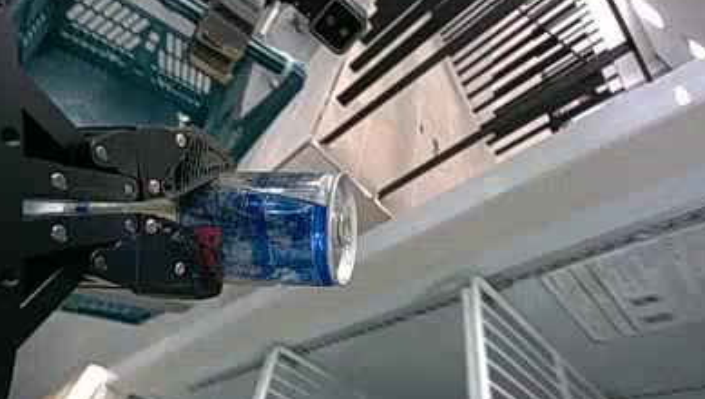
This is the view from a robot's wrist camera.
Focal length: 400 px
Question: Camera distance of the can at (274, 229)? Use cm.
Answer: Looks like 18.9 centimeters.

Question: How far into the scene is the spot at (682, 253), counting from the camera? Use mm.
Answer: The depth is 308 millimeters.

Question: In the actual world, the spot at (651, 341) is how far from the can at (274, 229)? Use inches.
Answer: I get 16.4 inches.

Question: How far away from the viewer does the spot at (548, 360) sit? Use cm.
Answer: The spot at (548, 360) sits about 39.0 centimeters away.

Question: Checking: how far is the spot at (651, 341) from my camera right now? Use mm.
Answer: 392 millimeters from the camera.

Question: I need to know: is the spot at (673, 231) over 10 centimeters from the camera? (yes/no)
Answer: Yes

